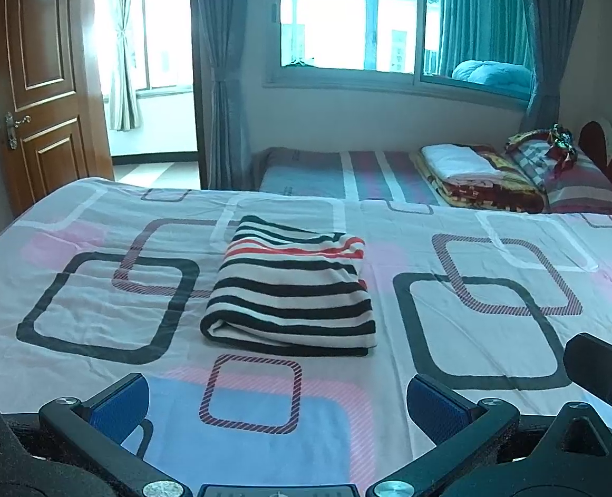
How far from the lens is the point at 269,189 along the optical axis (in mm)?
1713

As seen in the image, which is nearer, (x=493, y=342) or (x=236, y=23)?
(x=493, y=342)

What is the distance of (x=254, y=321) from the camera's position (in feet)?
1.608

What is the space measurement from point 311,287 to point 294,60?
6.886 feet

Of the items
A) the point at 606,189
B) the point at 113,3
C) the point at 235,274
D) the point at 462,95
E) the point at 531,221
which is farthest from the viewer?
the point at 113,3

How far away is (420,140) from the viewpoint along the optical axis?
224.7 centimetres

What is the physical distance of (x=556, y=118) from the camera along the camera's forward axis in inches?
80.29

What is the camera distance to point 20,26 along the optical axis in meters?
1.363

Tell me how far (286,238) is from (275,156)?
1527 millimetres

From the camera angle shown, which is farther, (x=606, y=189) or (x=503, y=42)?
(x=503, y=42)

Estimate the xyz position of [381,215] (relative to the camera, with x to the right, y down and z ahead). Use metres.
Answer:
(0.164, -0.072, 0.838)

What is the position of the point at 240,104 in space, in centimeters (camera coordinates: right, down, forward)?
(-35.8, -81.5, 208.2)

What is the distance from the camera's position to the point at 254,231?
69.4cm

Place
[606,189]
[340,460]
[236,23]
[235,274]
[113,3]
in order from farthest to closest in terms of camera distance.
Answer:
[113,3], [236,23], [606,189], [235,274], [340,460]

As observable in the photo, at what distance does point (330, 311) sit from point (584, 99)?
8.305 feet

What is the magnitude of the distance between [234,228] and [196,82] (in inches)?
65.37

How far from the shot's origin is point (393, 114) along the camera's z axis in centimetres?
219.0

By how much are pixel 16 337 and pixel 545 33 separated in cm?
270.3

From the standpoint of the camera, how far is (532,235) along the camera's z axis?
0.812 meters

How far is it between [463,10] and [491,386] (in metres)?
3.726

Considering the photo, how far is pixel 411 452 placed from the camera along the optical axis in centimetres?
35.2

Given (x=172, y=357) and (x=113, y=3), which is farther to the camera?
(x=113, y=3)

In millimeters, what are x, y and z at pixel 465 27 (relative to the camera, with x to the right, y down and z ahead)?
(1509, -2105, 3060)
